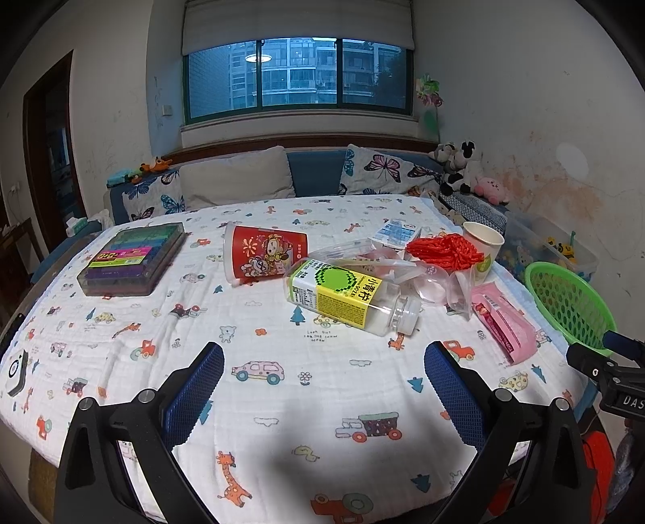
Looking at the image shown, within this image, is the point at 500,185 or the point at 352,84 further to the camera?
the point at 352,84

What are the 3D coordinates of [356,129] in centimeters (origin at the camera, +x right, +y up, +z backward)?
(29.4, 121.7, -181.7)

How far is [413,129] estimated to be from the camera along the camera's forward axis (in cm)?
186.0

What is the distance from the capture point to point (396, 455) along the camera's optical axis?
0.523 feet

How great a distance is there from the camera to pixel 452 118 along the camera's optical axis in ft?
4.377

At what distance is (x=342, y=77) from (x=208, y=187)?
5.159ft

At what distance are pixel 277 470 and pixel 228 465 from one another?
0.041 meters

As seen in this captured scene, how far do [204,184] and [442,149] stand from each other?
1423mm

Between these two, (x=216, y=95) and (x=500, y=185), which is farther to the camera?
(x=216, y=95)

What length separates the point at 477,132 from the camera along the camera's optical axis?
115.3 cm

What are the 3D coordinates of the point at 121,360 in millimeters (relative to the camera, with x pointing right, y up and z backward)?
(-249, -108, -220)

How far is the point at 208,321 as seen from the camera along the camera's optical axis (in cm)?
29.1

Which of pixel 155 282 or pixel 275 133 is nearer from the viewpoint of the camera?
pixel 155 282

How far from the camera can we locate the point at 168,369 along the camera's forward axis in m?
0.224

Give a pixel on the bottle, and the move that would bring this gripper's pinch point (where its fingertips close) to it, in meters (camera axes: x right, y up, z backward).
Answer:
(355, 298), offset (0.036, 0.009, -0.131)

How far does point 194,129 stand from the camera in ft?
5.304

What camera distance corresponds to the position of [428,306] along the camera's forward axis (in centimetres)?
30.9

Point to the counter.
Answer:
(282, 387)

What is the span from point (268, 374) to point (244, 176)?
1130 mm
